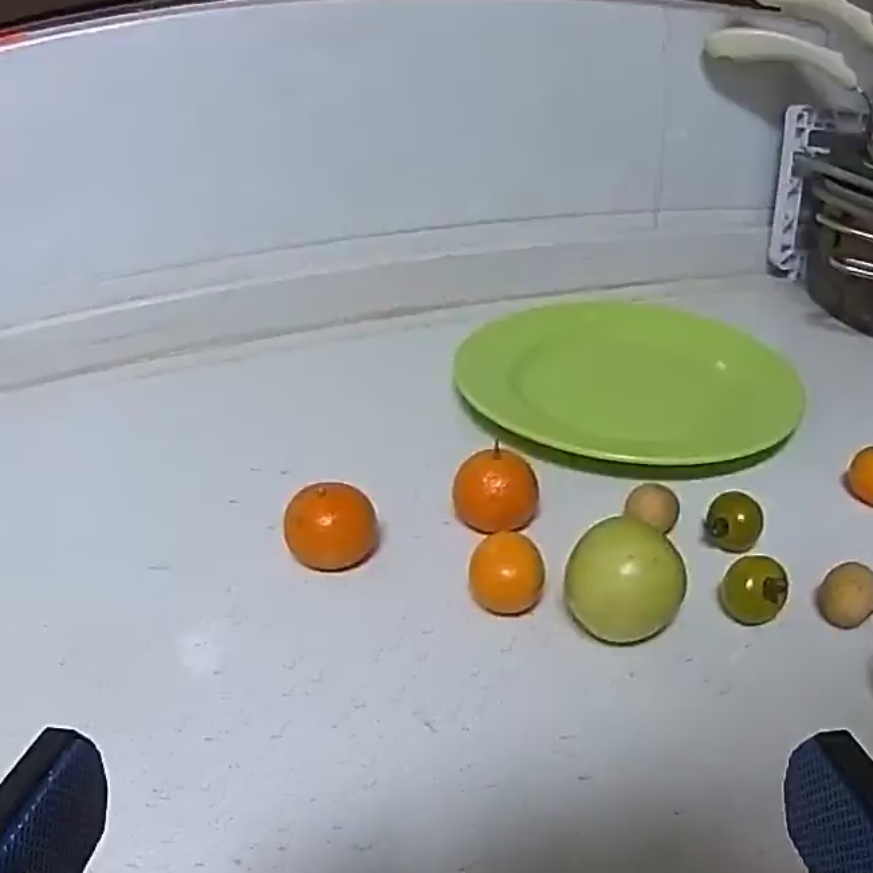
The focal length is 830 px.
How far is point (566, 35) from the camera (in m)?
0.56
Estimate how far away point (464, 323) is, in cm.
61.3
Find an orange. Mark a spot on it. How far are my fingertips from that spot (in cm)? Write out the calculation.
Where the fingertips would meet: at (444, 715), depth ≈ 13.1 cm
Orange: at (331, 531), depth ≈ 35.8 cm
Ahead = object depth − fingertip depth = 35.8 − 13.1 = 22.7 cm
Right of the fingertips ≈ -5.0 cm
Down from the fingertips ≈ -2.1 cm
Total distance = √(ahead² + right² + down²) = √(22.7² + (-5.0)² + (-2.1)²) = 23.3 cm
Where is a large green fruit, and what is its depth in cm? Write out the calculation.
Pixel: (622, 567)
Edge pixels: (580, 538), (667, 625)
Size in pixels = √((667 − 580)² + (625 − 538)²) = 123 px
True size ≈ 4.9 cm
Depth = focal length × true size / size in pixels = 830 × 4.9 / 123 = 33.1 cm
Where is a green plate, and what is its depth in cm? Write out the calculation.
Pixel: (614, 381)
Edge pixels: (454, 363), (803, 403)
Size in pixels = √((803 − 454)² + (403 − 363)²) = 351 px
True size ≈ 21.8 cm
Depth = focal length × true size / size in pixels = 830 × 21.8 / 351 = 51.5 cm
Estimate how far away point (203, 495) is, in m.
0.42
